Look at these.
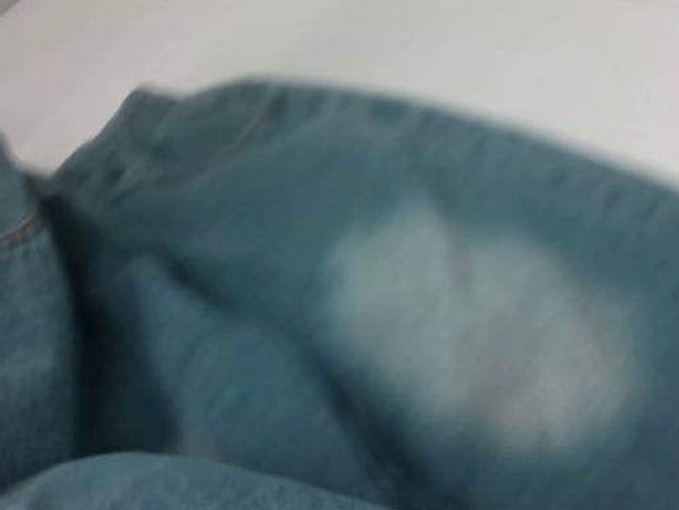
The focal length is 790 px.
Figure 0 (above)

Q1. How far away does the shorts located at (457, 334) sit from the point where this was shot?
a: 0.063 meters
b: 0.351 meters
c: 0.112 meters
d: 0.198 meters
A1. b

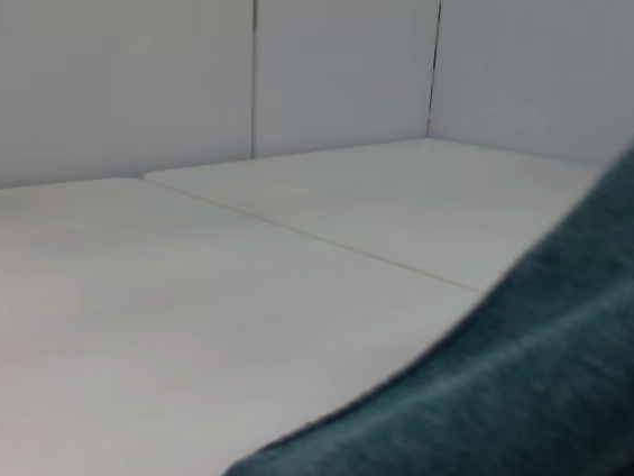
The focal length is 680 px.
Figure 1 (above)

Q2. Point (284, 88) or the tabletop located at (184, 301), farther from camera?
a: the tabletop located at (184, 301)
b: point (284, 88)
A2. b

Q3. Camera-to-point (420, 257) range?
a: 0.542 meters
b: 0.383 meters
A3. a

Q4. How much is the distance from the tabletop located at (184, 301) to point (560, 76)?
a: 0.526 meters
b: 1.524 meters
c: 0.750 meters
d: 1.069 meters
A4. c

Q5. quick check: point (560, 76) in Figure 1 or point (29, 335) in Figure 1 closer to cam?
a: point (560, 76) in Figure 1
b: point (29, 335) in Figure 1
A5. b

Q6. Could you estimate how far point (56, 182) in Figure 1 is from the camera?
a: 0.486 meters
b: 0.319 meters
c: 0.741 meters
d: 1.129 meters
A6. c

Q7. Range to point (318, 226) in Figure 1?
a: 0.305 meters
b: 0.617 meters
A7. b

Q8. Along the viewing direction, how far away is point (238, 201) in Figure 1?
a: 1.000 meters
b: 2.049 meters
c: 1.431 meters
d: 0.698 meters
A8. d

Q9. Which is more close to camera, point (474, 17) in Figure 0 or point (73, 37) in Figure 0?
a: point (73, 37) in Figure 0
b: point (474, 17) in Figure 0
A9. b

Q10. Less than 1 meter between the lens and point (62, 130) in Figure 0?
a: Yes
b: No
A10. a

